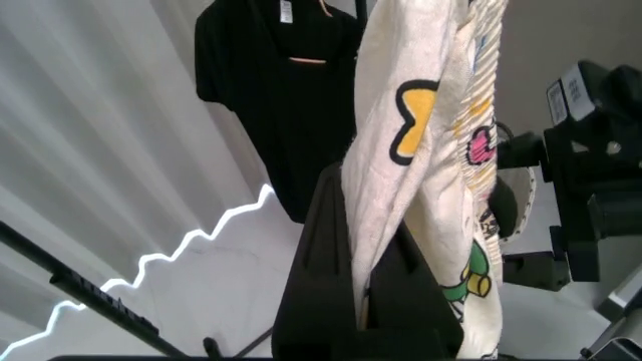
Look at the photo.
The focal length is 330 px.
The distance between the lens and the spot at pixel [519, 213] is 0.802 meters.
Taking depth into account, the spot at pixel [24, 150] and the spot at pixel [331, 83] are 0.823 meters apart.
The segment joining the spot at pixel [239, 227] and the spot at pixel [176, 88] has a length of 0.639 meters.
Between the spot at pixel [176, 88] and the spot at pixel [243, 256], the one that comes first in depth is the spot at pixel [176, 88].
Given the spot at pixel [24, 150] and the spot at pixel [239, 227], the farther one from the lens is the spot at pixel [239, 227].
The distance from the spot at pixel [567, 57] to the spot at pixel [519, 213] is 0.848 meters.
